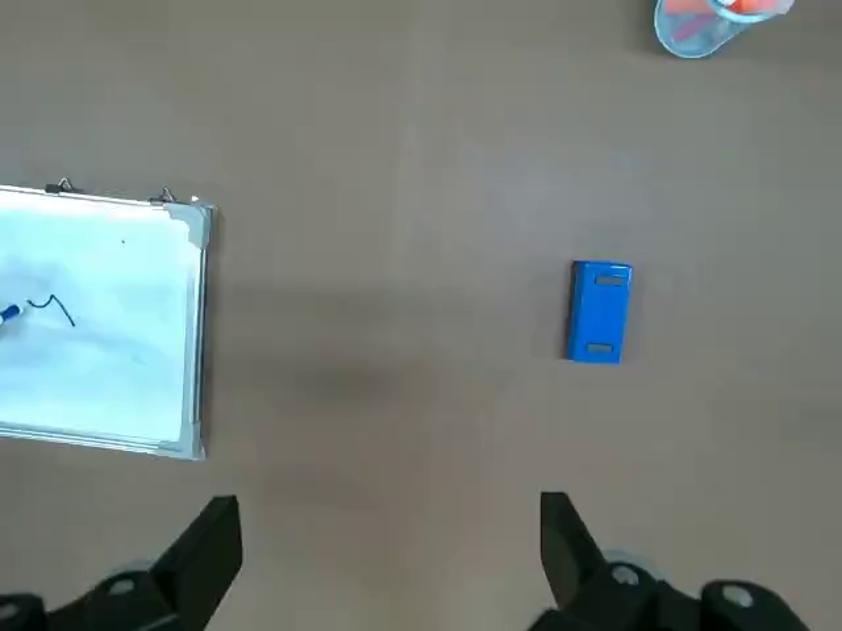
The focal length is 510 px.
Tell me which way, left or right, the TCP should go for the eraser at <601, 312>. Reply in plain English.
The side of the gripper that the eraser at <601, 312> is on is the right.
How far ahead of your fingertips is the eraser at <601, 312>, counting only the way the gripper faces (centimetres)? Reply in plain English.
Projected onto the approach axis, the distance from the fingertips to the eraser at <601, 312> comes to 38.7 centimetres.
